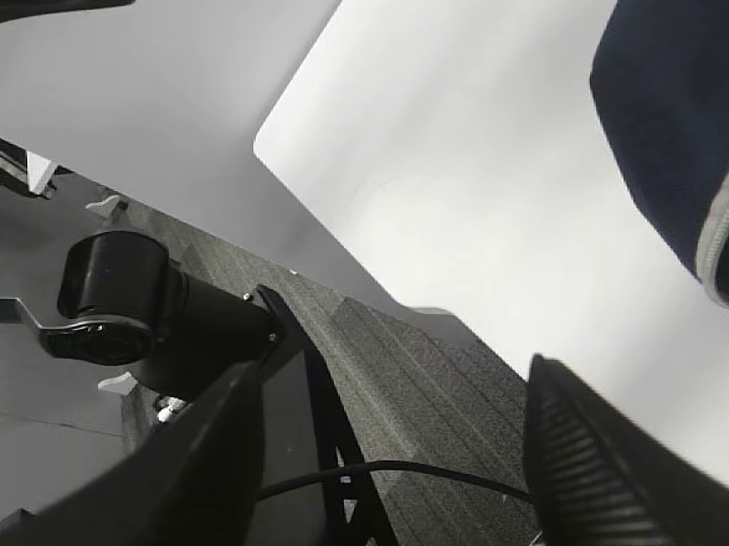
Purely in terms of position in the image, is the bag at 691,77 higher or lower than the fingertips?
Higher.
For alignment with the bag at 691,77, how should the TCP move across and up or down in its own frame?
Right by 9.0 cm, up by 5.1 cm.
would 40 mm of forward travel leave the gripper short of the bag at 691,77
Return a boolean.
True
